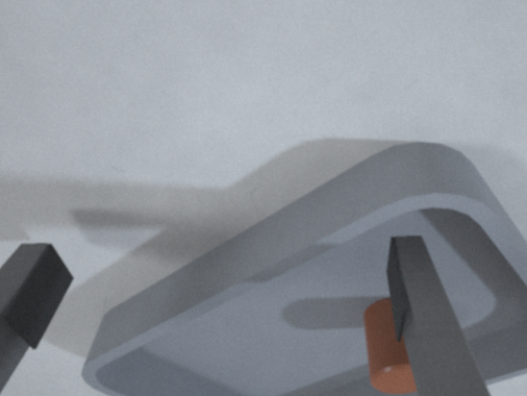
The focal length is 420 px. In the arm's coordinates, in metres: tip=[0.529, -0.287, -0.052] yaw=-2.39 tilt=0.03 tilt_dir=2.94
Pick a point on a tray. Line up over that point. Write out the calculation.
Tray: at (319, 306)
Where the gripper would land: (233, 218)
Gap right in the image ≈ 0.030 m
Gap up in the image ≈ -0.056 m
Image right, in the arm's axes = (cos(yaw), sin(yaw)) = (cos(-2.39), sin(-2.39)) = (-0.731, -0.683)
Image up, in the arm's axes = (-sin(yaw), cos(yaw)) = (0.683, -0.731)
Move = gap right × image right + gap up × image up = 0.030 × (-0.731, -0.683) + (-0.056) × (0.683, -0.731) = (-0.060, 0.020) m
Target = tip + move = (0.529, -0.287) + (-0.060, 0.020) = (0.469, -0.267) m
Length of the move = √((-0.060)² + 0.020²) = 0.063 m
Lined up to begin with (within 0.02 m)? 0.063 ≥ 0.02, so no
